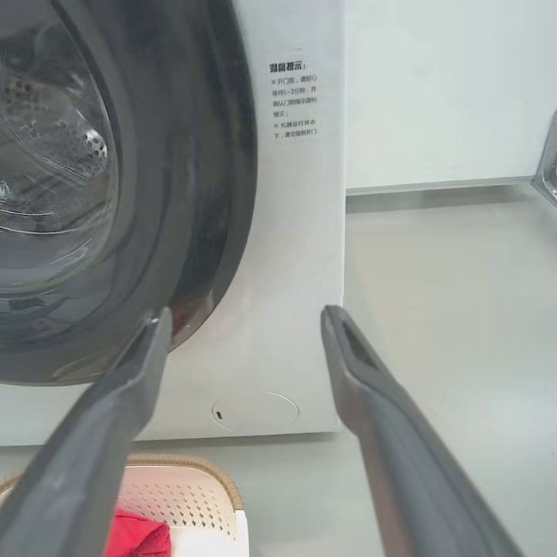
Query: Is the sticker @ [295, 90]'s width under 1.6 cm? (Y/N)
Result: N
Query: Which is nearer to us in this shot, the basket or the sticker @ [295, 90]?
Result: The sticker
